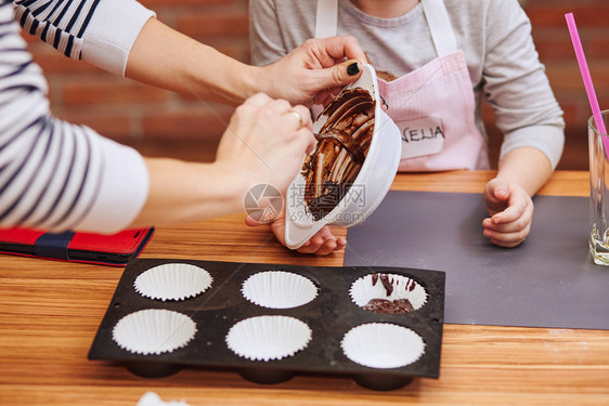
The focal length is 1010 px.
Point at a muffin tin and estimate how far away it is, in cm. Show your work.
Position in the image: (277, 324)
Edge pixels: (102, 321), (440, 324)
Span in the image = √((440 − 102)² + (324 − 321)²) = 338 px
Actual span ≈ 28.6 cm
Distance from the camera = focal length × actual span / span in the image = 1010 × 28.6 / 338 = 85.5 cm
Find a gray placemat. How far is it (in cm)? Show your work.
Position in the image: (486, 265)
Edge pixels: (351, 228), (607, 289)
Span in the image = √((607 − 351)² + (289 − 228)²) = 263 px
Actual span ≈ 25.4 cm
Distance from the camera = focal length × actual span / span in the image = 1010 × 25.4 / 263 = 97.5 cm
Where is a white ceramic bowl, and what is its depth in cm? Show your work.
Position in the image: (365, 179)
Edge pixels: (296, 248), (389, 118)
Span in the image = √((389 − 296)² + (248 − 118)²) = 160 px
Actual span ≈ 14.2 cm
Distance from the camera = focal length × actual span / span in the image = 1010 × 14.2 / 160 = 89.6 cm
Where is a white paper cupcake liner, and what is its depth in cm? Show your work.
Position in the image: (268, 338)
Edge pixels: (227, 340), (311, 335)
Span in the image = √((311 − 227)² + (340 − 335)²) = 84 px
Actual span ≈ 7.2 cm
Distance from the camera = focal length × actual span / span in the image = 1010 × 7.2 / 84 = 86.6 cm
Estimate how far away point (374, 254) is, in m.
0.98
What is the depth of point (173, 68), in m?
1.06
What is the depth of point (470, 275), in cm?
94.9
